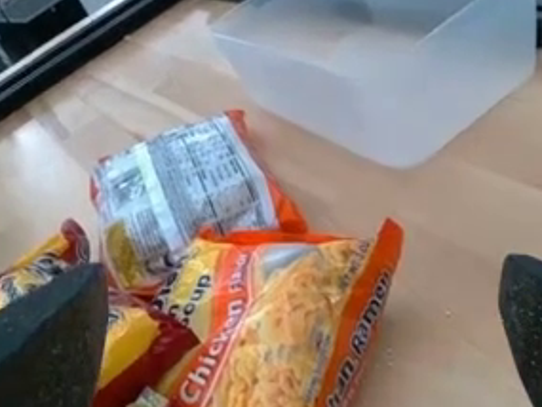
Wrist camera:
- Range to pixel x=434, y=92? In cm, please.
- 31.4 cm.
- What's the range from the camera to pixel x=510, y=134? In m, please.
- 0.323 m.
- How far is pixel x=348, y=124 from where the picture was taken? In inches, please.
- 13.4 in.
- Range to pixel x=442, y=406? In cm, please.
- 22.8 cm.
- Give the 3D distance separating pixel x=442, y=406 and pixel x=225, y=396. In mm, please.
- 79 mm.
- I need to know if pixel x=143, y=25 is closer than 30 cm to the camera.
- No.
